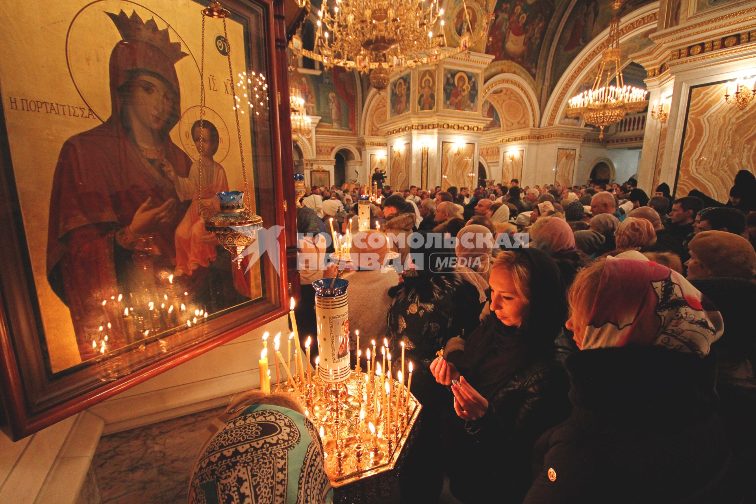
Question: Need depth of the patterned headscarf at 649,310 from the camera. In mm, please. Format: JSON
Answer: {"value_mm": 811}

Question: Distance from camera: which is greater, pixel 634,389 or pixel 147,238? Format: JSON
Answer: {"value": "pixel 147,238"}

Question: how far between the patterned headscarf at 649,310 and pixel 634,389
In mm, please. Format: JSON
Answer: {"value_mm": 172}

Question: Does the gap between the lens and pixel 105,328 exceed 2000 millimetres? Format: JSON
Answer: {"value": false}

Question: Please report the distance between the lens and pixel 77,329. In mm, please. Format: JSON
Answer: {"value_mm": 957}

Question: Measure the straight-line distance from pixel 147,238 to pixel 105,328. In mm, please. Format: JSON
Answer: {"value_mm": 252}

